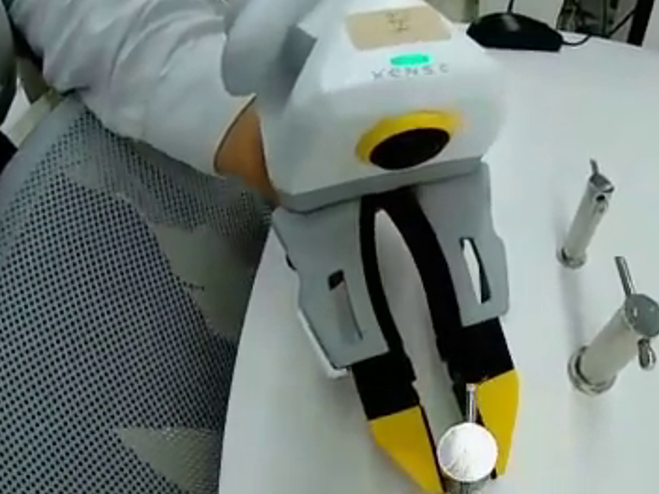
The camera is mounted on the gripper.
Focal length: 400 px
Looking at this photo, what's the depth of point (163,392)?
Its depth is about 8.2 in.

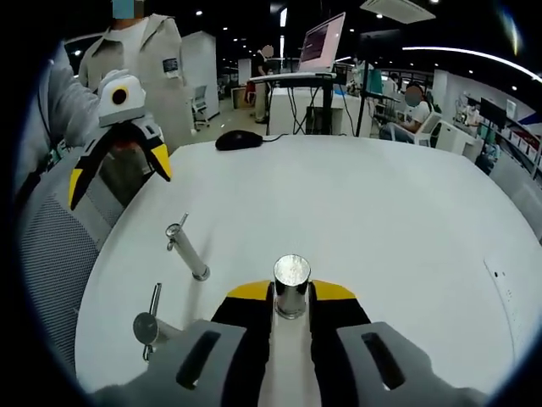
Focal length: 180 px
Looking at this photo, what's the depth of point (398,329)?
Its depth is about 4.1 in.

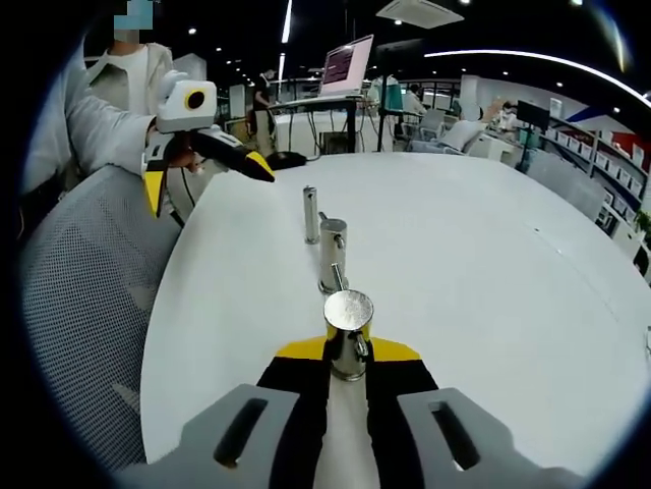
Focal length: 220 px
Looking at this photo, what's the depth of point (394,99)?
Its depth is about 60.5 in.

